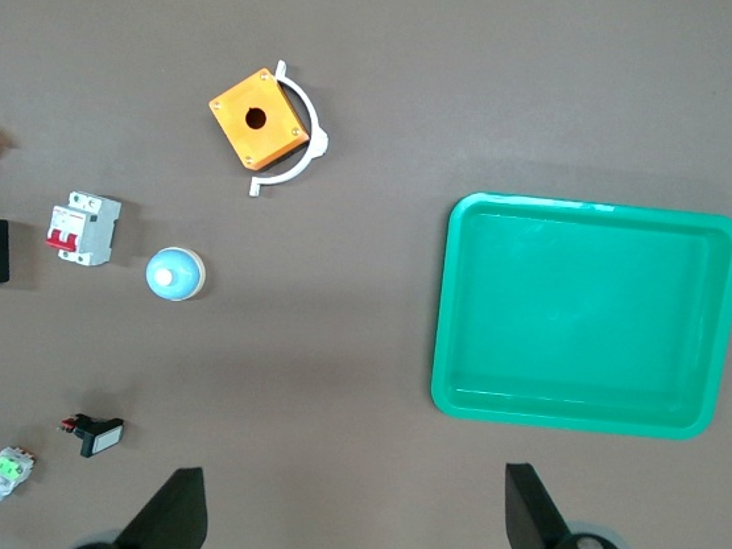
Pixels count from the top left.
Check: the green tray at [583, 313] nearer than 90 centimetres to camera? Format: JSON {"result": true}
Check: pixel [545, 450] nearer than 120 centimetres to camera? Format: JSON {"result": true}
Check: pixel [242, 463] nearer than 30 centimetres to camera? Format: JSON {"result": false}
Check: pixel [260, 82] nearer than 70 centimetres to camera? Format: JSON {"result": true}
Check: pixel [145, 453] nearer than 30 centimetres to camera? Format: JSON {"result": false}
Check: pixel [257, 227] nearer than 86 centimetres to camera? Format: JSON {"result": true}
